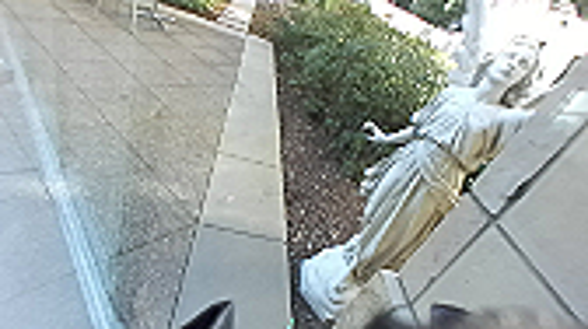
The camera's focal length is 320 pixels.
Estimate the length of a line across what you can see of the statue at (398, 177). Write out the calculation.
Physical size: about 118.9 cm
Edges: (301, 292), (516, 38)
Size in the image = sqrt((516 - 301)^2 + (292 - 38)^2) = 333 px
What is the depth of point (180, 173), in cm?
153.0
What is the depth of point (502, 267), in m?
0.528
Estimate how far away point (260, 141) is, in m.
2.154
